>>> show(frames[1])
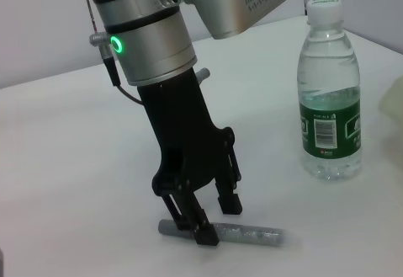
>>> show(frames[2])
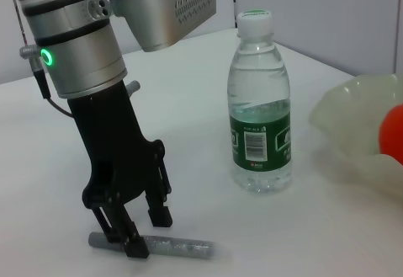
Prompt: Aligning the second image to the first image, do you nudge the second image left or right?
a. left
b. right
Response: b

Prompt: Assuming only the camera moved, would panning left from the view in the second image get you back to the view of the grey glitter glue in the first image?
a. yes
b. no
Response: a

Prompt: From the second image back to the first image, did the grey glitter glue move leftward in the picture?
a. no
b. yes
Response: a

